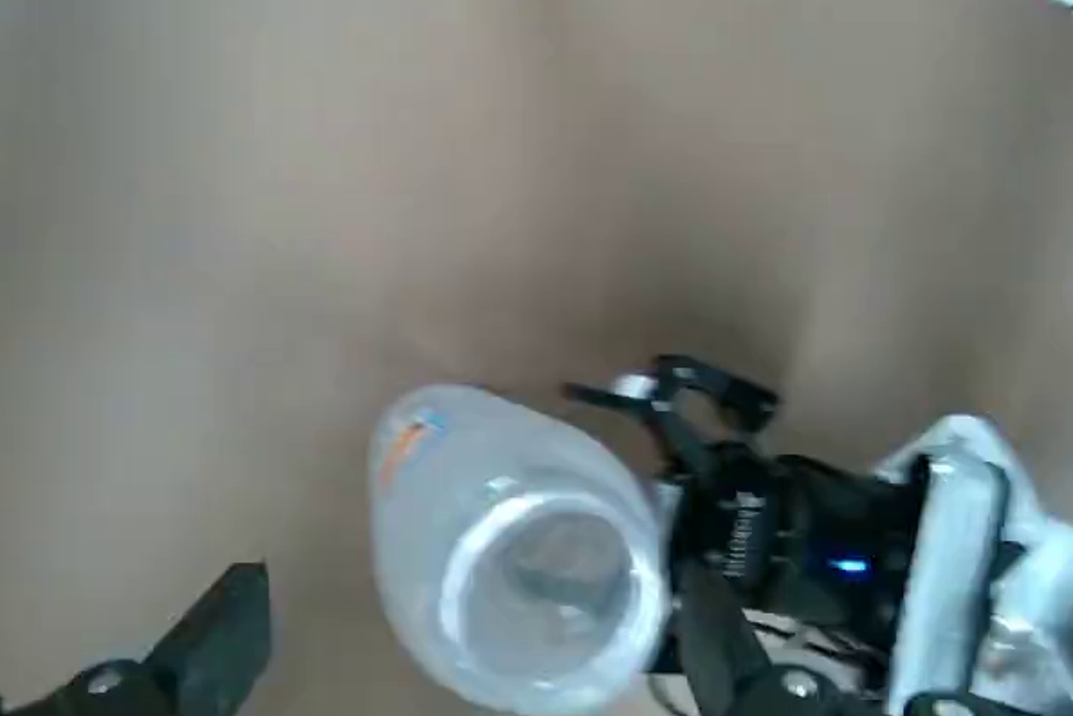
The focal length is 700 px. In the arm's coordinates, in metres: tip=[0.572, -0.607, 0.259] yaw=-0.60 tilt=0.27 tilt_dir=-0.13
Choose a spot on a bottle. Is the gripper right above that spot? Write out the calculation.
Bottle: at (520, 538)
Spot straight below the gripper: (463, 546)
Error right in the image ≈ 0.016 m
Error up in the image ≈ 0.000 m
Image right, in the arm's axes = (cos(yaw), sin(yaw)) = (cos(-0.60), sin(-0.60)) = (0.825, -0.565)
Image up, in the arm's axes = (-sin(yaw), cos(yaw)) = (0.565, 0.825)
Move = error right × image right + error up × image up = 0.016 × (0.825, -0.565) + 0.000 × (0.565, 0.825) = (0.013, -0.009) m
Target = tip + move = (0.572, -0.607) + (0.013, -0.009) = (0.585, -0.616) m
Distance to move = √(0.013² + (-0.009)²) = 0.016 m
Lined up (within 0.02 m)? 0.016 < 0.02, so yes
